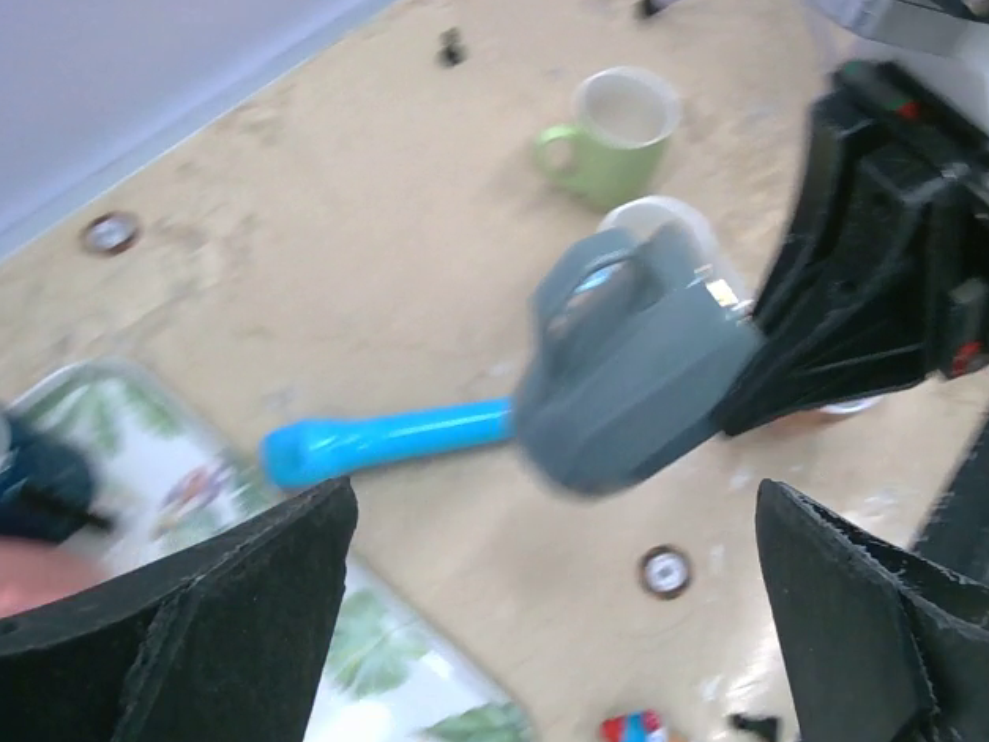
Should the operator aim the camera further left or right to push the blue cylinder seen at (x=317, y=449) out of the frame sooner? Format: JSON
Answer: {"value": "right"}
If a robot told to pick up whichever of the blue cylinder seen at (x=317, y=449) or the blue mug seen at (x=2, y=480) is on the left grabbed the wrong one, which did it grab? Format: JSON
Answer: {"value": "the blue cylinder"}
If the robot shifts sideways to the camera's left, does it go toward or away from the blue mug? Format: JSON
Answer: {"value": "toward"}
